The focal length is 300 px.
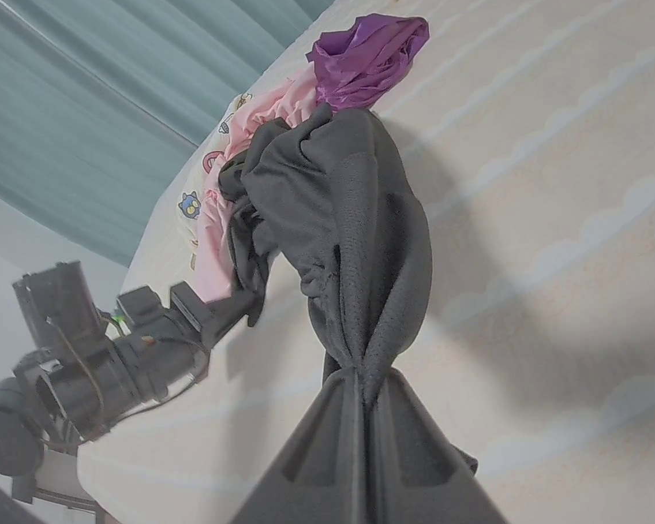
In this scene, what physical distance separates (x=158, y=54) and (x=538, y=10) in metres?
1.722

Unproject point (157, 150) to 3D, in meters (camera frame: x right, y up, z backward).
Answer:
(-1.104, 0.673, -1.689)

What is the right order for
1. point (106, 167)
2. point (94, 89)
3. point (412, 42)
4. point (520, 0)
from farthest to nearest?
point (106, 167)
point (94, 89)
point (412, 42)
point (520, 0)

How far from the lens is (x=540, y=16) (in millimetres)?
172

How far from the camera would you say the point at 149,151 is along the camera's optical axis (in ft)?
5.546

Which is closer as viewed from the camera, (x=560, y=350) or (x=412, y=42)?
(x=560, y=350)

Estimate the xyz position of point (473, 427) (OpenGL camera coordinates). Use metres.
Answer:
(0.067, -0.081, -0.125)

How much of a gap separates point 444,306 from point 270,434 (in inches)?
6.78

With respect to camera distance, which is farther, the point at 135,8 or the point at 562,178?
the point at 135,8

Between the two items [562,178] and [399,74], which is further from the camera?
[399,74]

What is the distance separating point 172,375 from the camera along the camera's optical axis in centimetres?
22.9

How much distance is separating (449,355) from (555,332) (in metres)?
0.055

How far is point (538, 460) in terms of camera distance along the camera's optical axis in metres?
0.097

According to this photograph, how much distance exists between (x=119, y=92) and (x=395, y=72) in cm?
179.2

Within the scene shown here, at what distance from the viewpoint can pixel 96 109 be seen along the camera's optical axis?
4.594ft

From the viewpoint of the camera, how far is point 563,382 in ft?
0.337

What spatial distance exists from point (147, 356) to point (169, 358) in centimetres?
1.8

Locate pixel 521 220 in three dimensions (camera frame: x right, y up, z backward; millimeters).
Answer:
(108, 21, -145)

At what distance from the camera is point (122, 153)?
167.2 cm

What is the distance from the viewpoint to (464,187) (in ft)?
0.601

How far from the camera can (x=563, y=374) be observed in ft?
0.341

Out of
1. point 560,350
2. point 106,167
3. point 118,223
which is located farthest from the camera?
point 118,223

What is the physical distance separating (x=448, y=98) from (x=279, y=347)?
26.7 centimetres
